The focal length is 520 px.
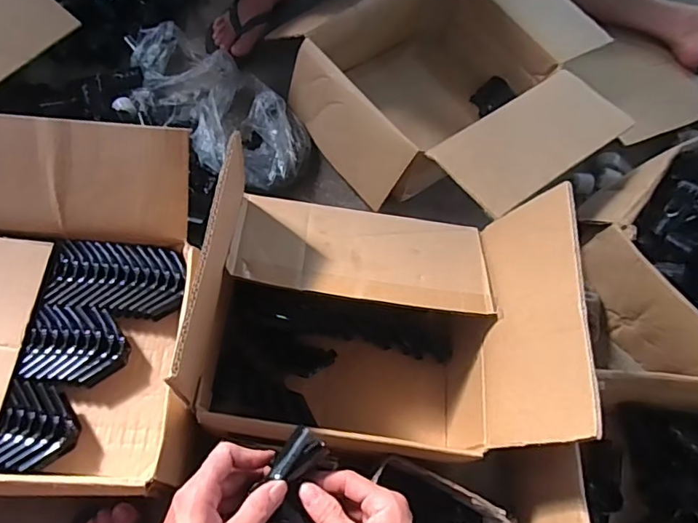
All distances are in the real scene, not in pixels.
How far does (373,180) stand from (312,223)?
190 mm

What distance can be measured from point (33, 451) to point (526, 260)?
0.562 meters

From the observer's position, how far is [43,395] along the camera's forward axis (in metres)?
0.551

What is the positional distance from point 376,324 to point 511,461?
23.0 cm

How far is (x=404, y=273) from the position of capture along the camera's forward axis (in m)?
0.618

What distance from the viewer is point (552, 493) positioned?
0.609m

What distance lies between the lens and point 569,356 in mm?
513

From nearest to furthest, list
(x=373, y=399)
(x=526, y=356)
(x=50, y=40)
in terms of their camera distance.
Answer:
(x=526, y=356)
(x=373, y=399)
(x=50, y=40)

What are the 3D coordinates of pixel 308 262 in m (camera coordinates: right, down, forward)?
(-0.048, 0.000, 0.609)

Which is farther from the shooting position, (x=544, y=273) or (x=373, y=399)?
(x=373, y=399)

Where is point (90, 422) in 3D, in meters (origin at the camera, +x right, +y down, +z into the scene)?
(-0.292, 0.182, 0.574)

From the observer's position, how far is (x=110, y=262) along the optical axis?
24.79 inches

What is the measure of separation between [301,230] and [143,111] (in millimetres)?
412

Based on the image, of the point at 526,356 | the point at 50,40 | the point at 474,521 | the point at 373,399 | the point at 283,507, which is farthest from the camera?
the point at 50,40

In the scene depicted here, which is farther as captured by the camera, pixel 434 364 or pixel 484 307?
pixel 434 364

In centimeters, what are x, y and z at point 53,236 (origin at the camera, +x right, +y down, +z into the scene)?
(-36.5, -3.2, 61.4)

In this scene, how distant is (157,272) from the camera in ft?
2.091

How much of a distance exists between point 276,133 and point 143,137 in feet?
0.884

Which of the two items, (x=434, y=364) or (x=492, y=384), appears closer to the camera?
(x=492, y=384)

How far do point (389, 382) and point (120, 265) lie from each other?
385 millimetres

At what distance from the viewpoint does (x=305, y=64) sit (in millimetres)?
809

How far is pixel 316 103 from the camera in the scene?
841 millimetres

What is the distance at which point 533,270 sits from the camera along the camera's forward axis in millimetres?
582
